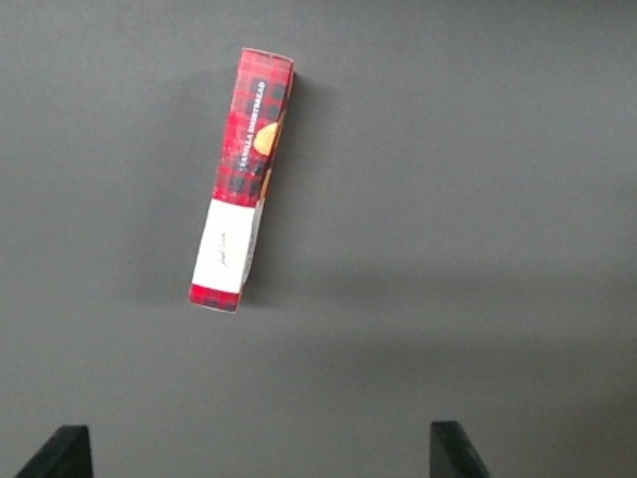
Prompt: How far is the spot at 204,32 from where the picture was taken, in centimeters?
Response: Approximately 52.6 cm.

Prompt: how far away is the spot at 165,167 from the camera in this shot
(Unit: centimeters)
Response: The spot at 165,167 sits about 54.8 cm away.

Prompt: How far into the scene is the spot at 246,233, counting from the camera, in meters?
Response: It's roughly 0.479 m from the lens.

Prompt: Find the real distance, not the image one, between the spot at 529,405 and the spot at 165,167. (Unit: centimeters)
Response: My estimate is 44.4 cm.

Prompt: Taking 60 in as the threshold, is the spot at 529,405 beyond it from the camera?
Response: nope

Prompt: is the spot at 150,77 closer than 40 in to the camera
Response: yep

